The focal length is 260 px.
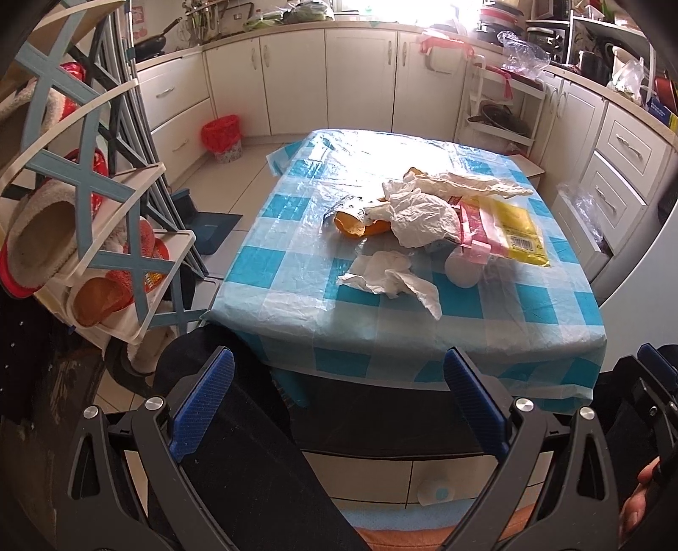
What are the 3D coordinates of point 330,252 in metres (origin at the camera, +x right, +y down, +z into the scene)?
(-0.007, -0.026, 0.298)

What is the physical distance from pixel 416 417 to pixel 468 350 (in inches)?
16.97

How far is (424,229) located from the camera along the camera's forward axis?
22.4 centimetres

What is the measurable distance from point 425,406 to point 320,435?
26.3 cm

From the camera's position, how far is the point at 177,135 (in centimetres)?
105.7

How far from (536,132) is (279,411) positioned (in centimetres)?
150.7

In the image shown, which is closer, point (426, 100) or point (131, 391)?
point (131, 391)

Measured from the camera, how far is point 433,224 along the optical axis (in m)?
0.223

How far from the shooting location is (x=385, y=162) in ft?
1.461

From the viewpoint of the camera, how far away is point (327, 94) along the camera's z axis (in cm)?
119.8

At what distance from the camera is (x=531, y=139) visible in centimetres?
90.2

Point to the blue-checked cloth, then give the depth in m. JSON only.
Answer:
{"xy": [487, 305], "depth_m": 0.245}

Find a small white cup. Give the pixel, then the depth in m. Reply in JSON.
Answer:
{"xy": [462, 271], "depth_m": 0.235}

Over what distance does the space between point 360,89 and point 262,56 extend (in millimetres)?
591

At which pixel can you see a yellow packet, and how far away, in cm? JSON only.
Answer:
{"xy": [519, 235], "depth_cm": 22.2}

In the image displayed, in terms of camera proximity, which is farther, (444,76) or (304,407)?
(444,76)

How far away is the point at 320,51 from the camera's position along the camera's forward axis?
0.993 meters

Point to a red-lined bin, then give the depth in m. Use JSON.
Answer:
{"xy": [223, 136], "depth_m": 1.236}

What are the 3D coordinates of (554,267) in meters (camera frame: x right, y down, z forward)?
(0.311, -0.012, 0.276)

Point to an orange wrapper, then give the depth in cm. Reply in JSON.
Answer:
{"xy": [360, 227], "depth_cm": 30.3}

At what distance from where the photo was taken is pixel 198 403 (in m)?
0.074

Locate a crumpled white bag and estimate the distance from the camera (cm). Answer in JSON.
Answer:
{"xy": [420, 216], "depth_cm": 22.6}

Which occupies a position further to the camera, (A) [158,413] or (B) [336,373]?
(B) [336,373]
